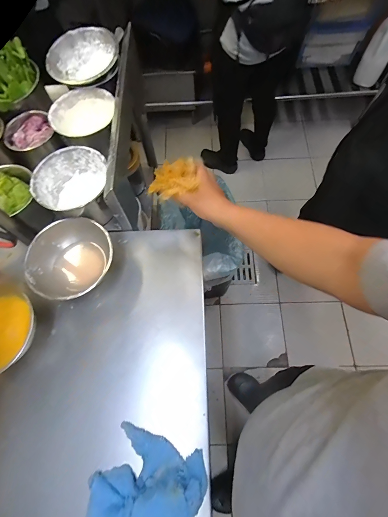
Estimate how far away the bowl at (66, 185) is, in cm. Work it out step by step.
Edges: (30, 184), (105, 184)
True size ≈ 17.0 cm
Size in the image = 105 - 30 = 75 px
Focal length ≈ 270 px
Distance = focal length · true size / size in the image = 270 · 17.0 / 75 = 61.2 cm
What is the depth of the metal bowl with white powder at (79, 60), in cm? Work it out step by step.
Edges: (46, 55), (118, 55)
True size ≈ 18.5 cm
Size in the image = 118 - 46 = 72 px
Distance = focal length · true size / size in the image = 270 · 18.5 / 72 = 69.4 cm
